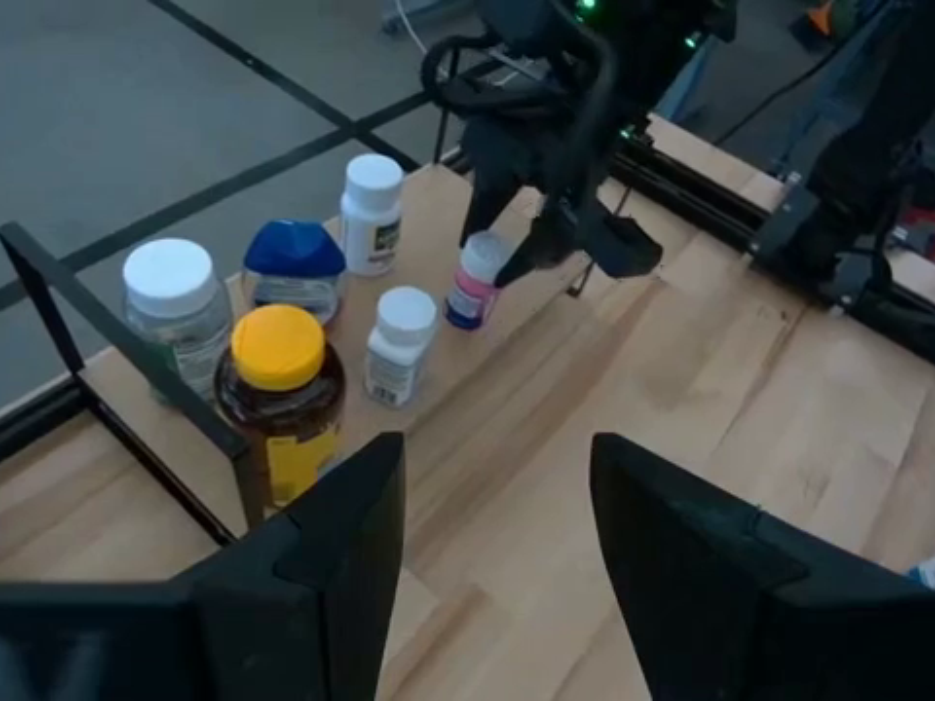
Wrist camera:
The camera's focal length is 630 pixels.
> If the camera may only move in a straight line, which of the small white bottle @ (x=374, y=174) or the yellow cap @ (x=279, y=337) is the longer trip to bump?
The small white bottle
> Sliding a ruler held flat across the picture from its bottom edge upward, which of the yellow cap @ (x=279, y=337) or the small white bottle @ (x=374, y=174) does the ruler reach first?
The yellow cap
> Suppose the yellow cap @ (x=279, y=337) gets bumped rightward in the photo. Does that move it toward the centre?
Yes
> Once the photo is flipped top to bottom, which side of the frame holds the yellow cap @ (x=279, y=337), right or left?
Left
> With depth measured from the camera, does `depth(the small white bottle @ (x=374, y=174)) < depth(the yellow cap @ (x=279, y=337))` hold?
No
